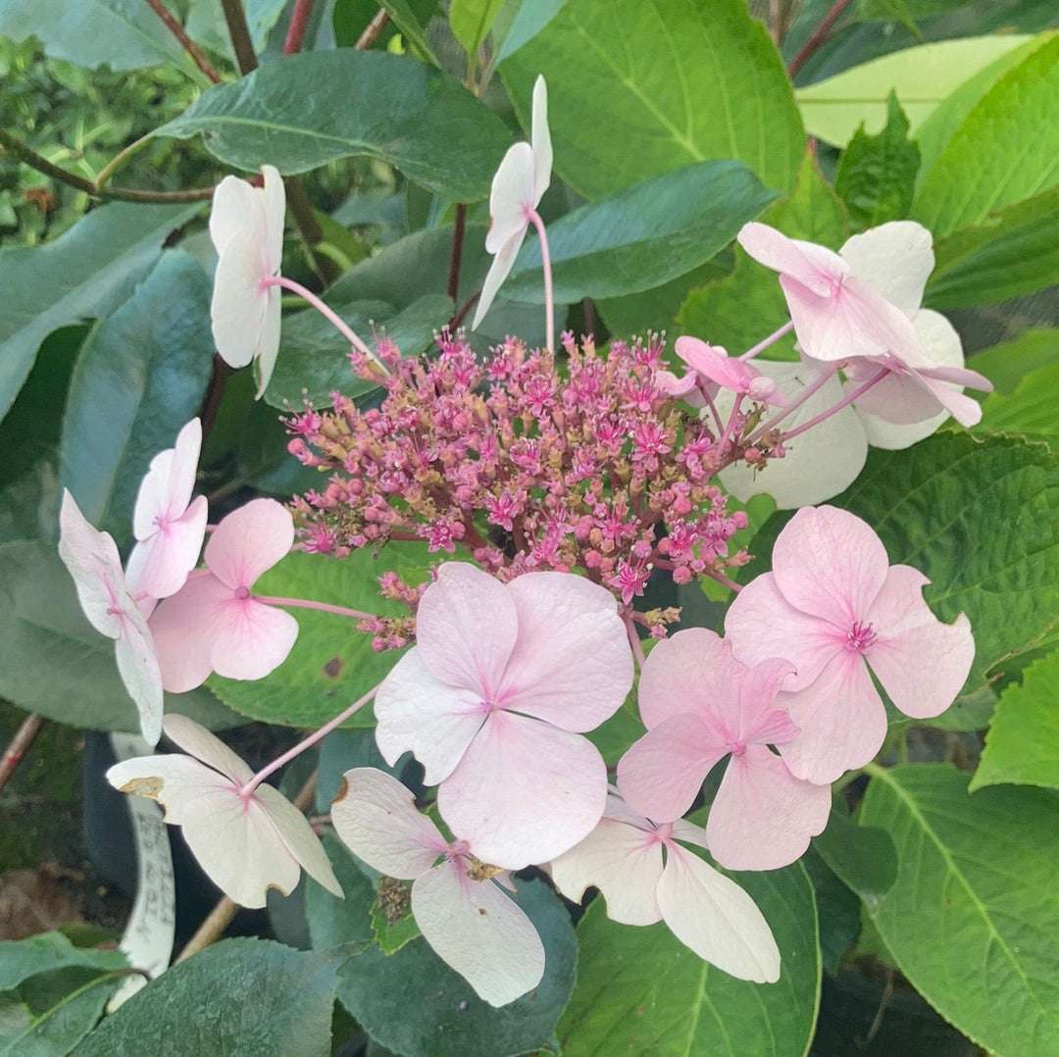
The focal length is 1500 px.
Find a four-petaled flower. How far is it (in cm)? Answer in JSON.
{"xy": [711, 731], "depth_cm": 22.1}
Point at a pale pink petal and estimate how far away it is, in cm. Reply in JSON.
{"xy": [525, 791], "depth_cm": 21.4}
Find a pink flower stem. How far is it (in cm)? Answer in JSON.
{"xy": [547, 276], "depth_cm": 28.1}
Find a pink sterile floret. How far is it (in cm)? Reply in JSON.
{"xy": [508, 707], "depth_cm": 21.7}
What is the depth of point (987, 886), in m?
0.317
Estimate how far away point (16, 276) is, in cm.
38.4
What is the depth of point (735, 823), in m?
0.225
